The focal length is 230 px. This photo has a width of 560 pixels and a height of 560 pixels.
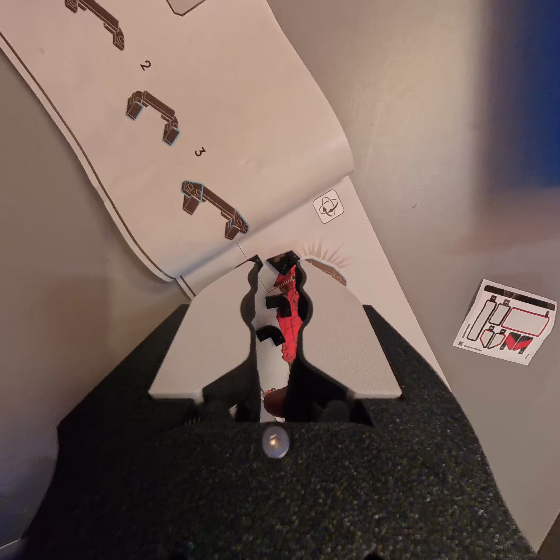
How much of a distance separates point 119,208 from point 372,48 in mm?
167

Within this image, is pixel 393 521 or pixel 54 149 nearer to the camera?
pixel 393 521

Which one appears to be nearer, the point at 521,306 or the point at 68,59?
the point at 68,59

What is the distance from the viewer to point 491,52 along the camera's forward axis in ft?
0.454

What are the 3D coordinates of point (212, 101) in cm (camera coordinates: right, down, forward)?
(-3.6, -9.4, 12.3)

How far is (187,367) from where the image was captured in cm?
6.9

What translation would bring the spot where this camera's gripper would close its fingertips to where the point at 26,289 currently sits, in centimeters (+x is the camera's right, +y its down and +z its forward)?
(-15.8, 1.5, 0.3)

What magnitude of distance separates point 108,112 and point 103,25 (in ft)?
0.136

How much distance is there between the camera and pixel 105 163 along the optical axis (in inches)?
4.96

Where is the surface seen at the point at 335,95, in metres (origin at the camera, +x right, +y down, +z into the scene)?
(0.032, -0.108, 0.138)

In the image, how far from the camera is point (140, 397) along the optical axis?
6.2 centimetres

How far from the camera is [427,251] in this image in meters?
0.160

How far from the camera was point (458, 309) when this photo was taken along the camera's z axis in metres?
0.170

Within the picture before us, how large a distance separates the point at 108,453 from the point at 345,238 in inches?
5.78

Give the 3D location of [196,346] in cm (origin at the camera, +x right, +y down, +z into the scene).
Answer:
(-2.7, 2.2, 7.6)

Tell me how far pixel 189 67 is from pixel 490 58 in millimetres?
174

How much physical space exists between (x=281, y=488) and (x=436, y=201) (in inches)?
6.92

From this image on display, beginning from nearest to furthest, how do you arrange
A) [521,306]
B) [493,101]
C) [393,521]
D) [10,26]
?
[393,521]
[10,26]
[493,101]
[521,306]

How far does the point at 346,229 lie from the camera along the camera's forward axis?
154 mm

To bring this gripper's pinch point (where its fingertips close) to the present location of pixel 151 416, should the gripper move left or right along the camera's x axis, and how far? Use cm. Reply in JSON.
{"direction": "left", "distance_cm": 3.0}

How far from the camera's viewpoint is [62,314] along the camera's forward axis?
0.500 feet

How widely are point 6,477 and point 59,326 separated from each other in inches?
5.10

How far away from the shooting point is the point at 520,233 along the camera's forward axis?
16.2 centimetres

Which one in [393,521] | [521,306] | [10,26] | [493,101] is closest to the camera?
[393,521]

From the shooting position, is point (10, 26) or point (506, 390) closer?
point (10, 26)

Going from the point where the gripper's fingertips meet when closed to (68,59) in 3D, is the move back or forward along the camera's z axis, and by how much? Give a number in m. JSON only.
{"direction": "back", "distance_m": 0.022}

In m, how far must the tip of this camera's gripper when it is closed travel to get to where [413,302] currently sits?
0.102
